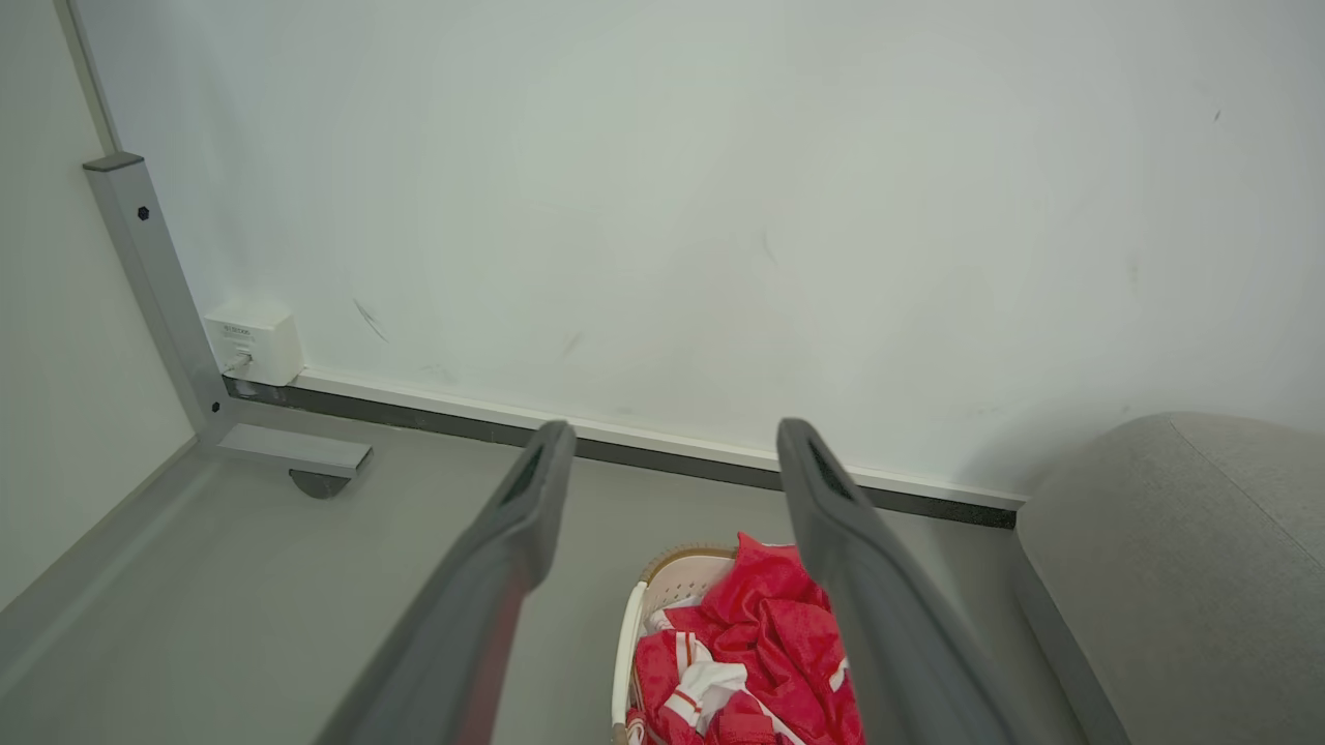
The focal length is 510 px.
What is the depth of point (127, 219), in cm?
42.1
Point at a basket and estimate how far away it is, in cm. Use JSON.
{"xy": [687, 570], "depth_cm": 49.7}
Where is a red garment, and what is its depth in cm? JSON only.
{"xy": [761, 622], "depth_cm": 47.1}
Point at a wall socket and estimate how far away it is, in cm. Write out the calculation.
Pixel: (251, 327)
Opposite edges: (243, 302), (264, 383)
Span in the image = sqrt((264 - 243)^2 + (383 - 302)^2) = 84 px
Physical span: about 10.6 cm
Depth = focal length * physical span / span in the image = 510 * 10.6 / 84 = 64.4 cm
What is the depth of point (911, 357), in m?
0.65
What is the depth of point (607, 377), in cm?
69.2
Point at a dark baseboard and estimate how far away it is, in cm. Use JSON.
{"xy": [301, 399], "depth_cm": 72.1}
